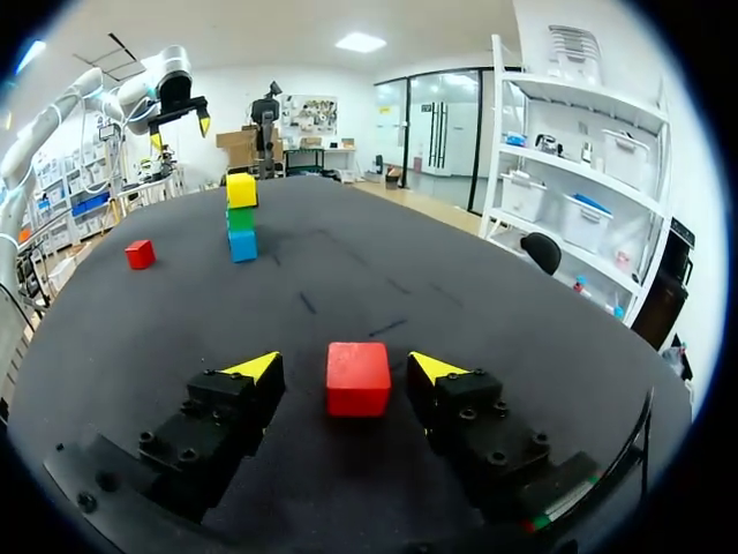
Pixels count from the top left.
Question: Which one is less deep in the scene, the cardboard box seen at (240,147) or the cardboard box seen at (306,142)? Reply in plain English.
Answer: I'd say the cardboard box seen at (240,147).

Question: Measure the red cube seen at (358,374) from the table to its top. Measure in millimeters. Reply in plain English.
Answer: It's 31 millimeters tall.

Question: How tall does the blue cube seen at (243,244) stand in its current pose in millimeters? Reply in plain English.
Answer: Its top is 30 millimeters up.

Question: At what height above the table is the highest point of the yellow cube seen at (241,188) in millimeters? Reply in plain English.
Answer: Its top is 89 millimeters up.

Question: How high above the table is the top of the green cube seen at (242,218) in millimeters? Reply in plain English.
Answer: Its top is 54 millimeters up.

